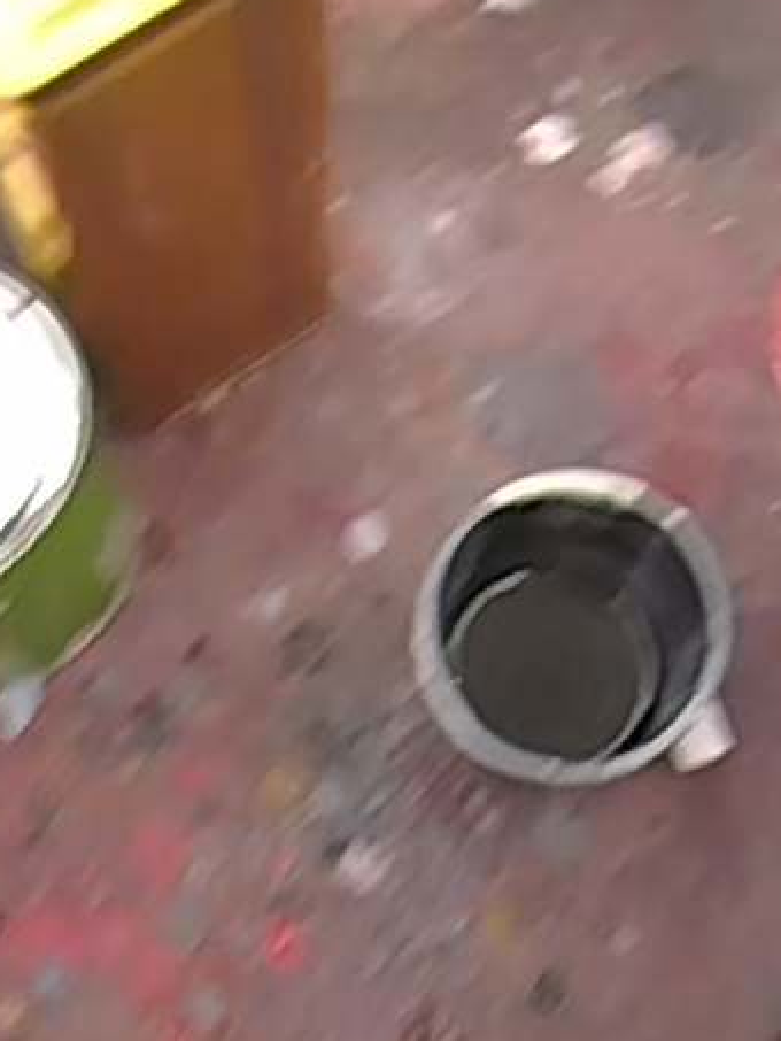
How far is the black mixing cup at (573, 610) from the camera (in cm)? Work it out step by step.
Opposite edges: (410, 629), (735, 629)
True span: about 10.7 cm
Span in the image = 735 - 410 = 325 px
Focal length: about 1660 px
Distance from the camera = focal length * true span / span in the image = 1660 * 10.7 / 325 = 54.7 cm
